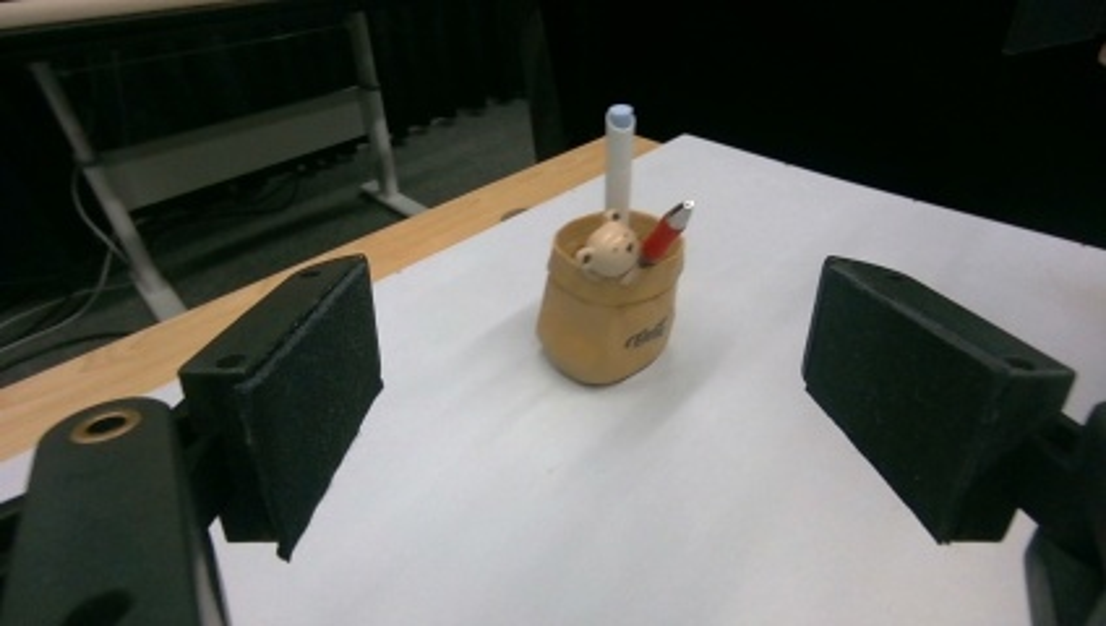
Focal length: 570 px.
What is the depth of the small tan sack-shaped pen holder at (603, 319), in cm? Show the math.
Physical size ≈ 7.6 cm
Opposite edges: (546, 290), (674, 314)
Apparent size = √((674 − 546)² + (314 − 290)²) = 130 px
Depth = focal length × physical size ÷ apparent size = 570 × 7.6 ÷ 130 = 33.3 cm
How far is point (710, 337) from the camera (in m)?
0.37
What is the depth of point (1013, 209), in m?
0.75
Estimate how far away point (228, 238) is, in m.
1.80
